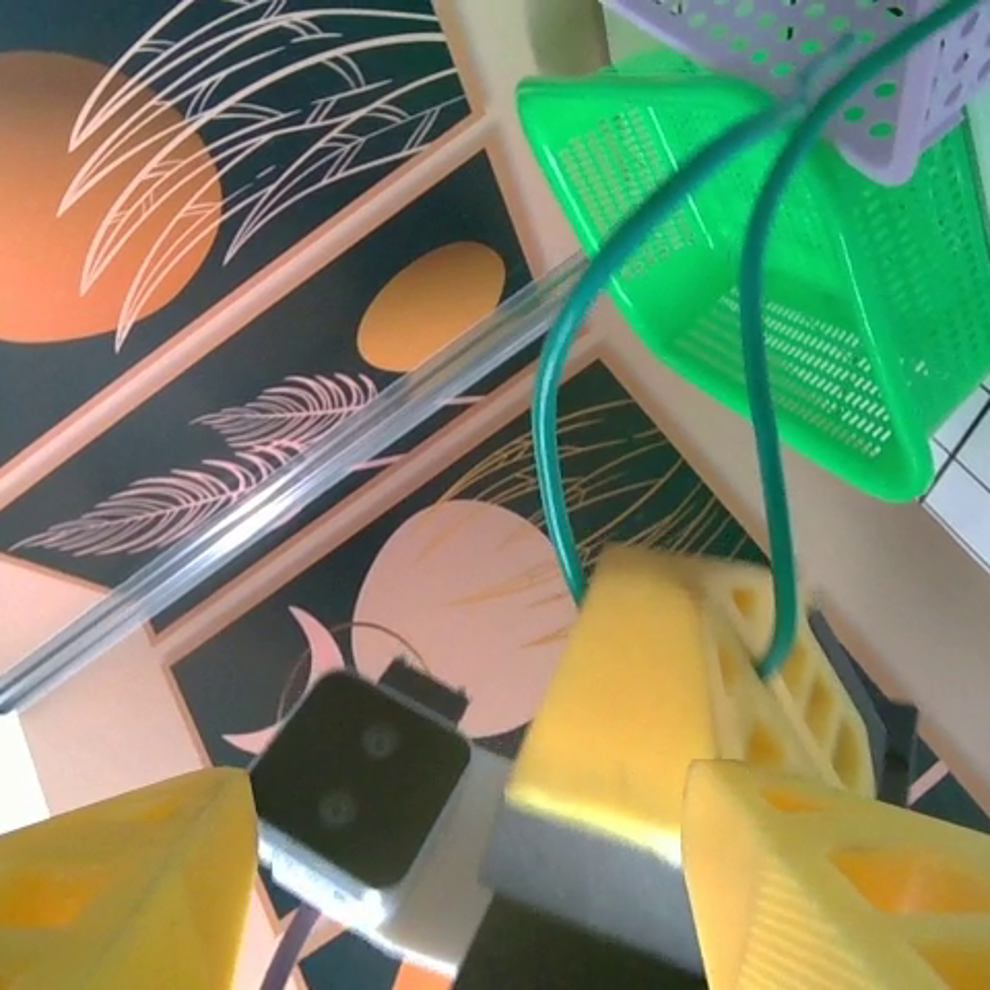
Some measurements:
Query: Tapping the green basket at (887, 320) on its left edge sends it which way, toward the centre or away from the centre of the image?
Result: away from the centre
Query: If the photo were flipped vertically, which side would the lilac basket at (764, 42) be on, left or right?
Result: right
